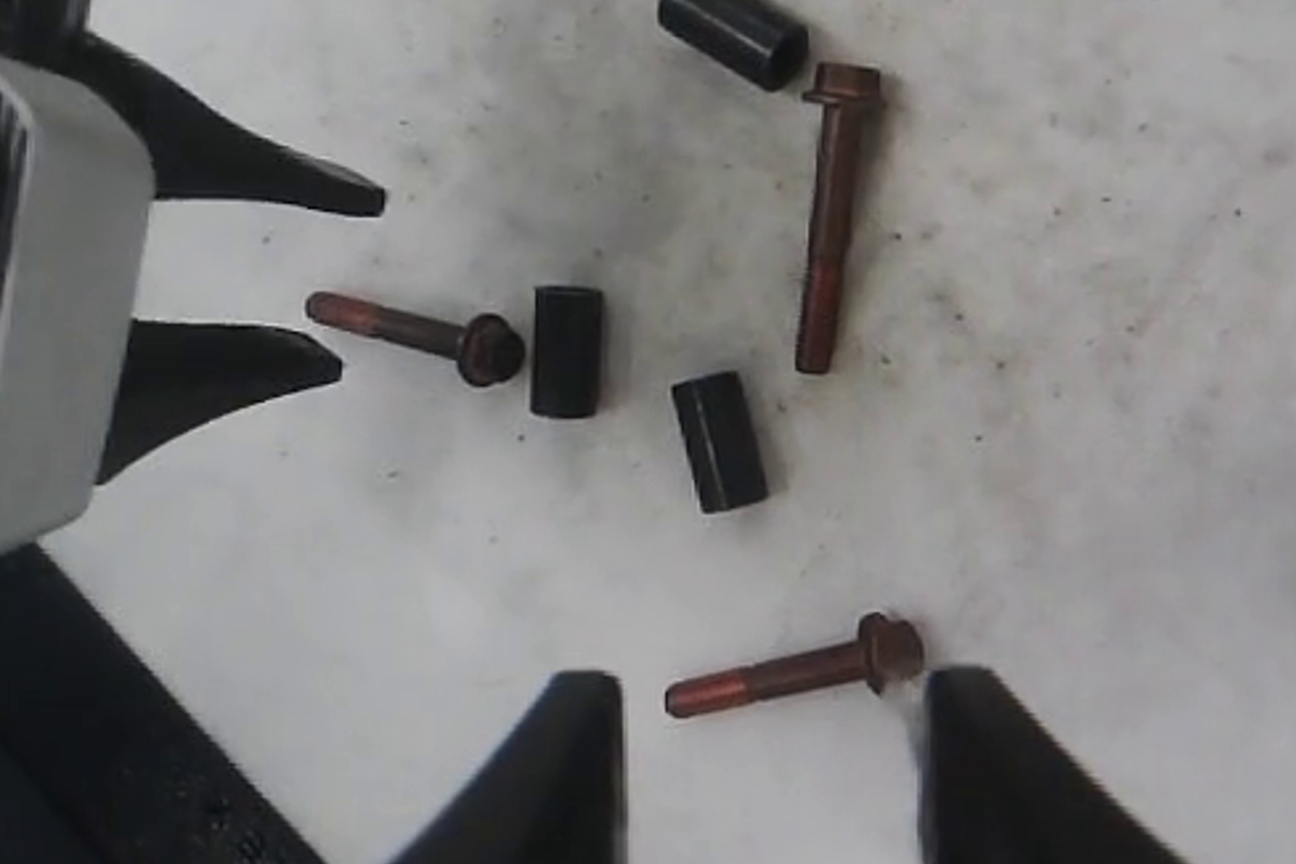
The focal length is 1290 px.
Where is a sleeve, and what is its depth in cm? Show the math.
Pixel: (568, 348)
Edges: (564, 417), (571, 287)
Apparent size = sqrt((571 - 564)^2 + (417 - 287)^2) = 130 px
Real size ≈ 3.4 cm
Depth = focal length * real size / apparent size = 1290 * 3.4 / 130 = 33.7 cm
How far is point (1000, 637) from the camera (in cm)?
31.1
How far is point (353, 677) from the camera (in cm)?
39.7
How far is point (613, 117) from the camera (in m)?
0.34
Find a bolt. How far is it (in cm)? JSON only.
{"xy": [417, 329], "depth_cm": 35.8}
